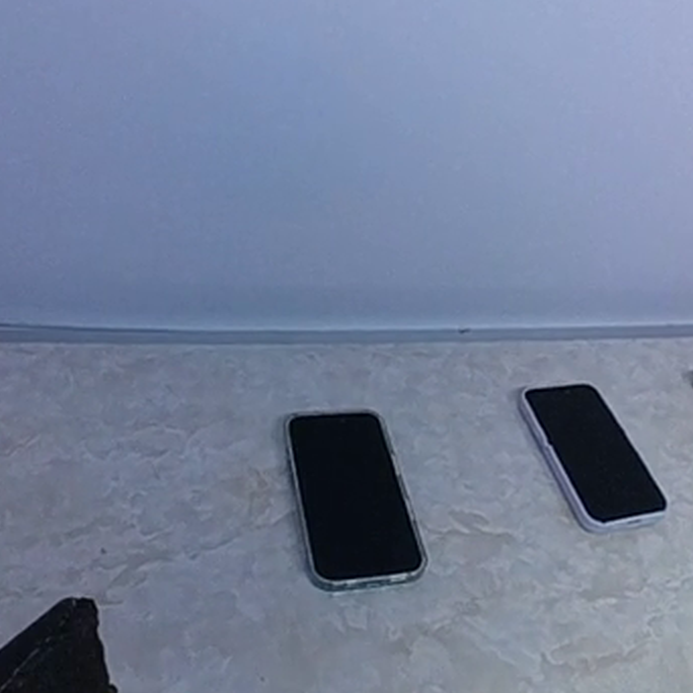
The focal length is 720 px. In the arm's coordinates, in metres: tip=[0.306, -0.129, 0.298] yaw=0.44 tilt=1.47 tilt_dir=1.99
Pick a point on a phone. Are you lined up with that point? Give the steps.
Phone: at (608, 487)
Spot straight below the gripper: below the image
Gap right in the image ≈ 0.201 m
Gap up in the image ≈ 0.295 m
Image right, in the arm's axes = (cos(yaw), sin(yaw)) = (cos(0.44), sin(0.44)) = (0.905, 0.426)
Image up, in the arm's axes = (-sin(yaw), cos(yaw)) = (-0.426, 0.905)
Move = gap right · image right + gap up · image up = 0.201 · (0.905, 0.426) + 0.295 · (-0.426, 0.905) = (0.056, 0.353) m
Goal = tip + move = (0.306, -0.129) + (0.056, 0.353) = (0.362, 0.224) m
Length of the move = √(0.056² + 0.353²) = 0.357 m
Lined up (within 0.02 m)? 0.357 ≥ 0.02, so no
